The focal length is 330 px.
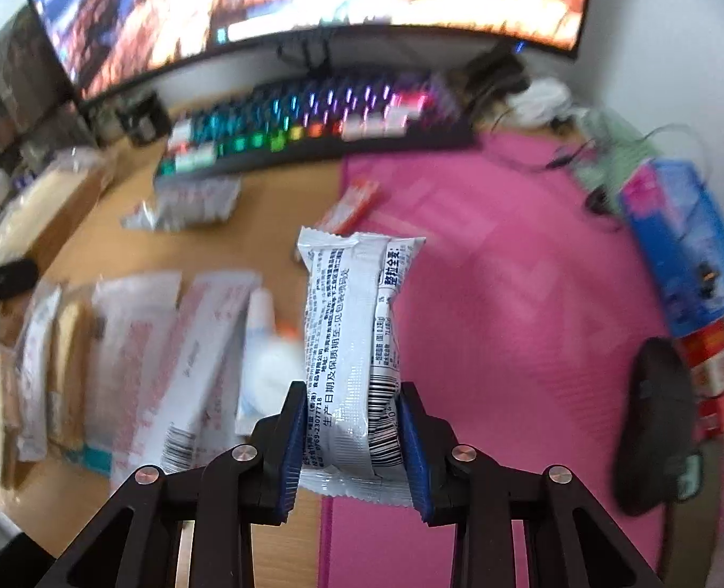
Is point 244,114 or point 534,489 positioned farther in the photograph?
point 244,114

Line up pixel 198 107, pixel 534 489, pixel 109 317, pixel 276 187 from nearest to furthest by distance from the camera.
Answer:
pixel 534 489, pixel 109 317, pixel 276 187, pixel 198 107

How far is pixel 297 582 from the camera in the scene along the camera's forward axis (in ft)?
0.402

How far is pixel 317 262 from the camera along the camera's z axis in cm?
12.6

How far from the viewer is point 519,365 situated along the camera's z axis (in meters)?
0.175

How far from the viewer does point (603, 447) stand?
0.144 meters

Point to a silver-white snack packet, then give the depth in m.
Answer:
(355, 349), 0.102 m

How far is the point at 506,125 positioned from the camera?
0.294 m

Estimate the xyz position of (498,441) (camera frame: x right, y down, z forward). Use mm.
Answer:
(75, 79, 155)

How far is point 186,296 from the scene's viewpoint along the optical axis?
0.651ft

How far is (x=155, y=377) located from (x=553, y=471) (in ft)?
0.677

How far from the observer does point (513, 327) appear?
0.614ft

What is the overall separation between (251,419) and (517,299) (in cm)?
17.5

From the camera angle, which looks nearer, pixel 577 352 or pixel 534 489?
pixel 534 489

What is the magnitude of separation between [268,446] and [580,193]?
30.9cm

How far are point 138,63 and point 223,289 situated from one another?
0.272 metres

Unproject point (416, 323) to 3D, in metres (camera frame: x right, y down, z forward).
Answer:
(0.032, 0.017, 0.193)

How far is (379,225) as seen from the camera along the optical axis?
0.754 feet
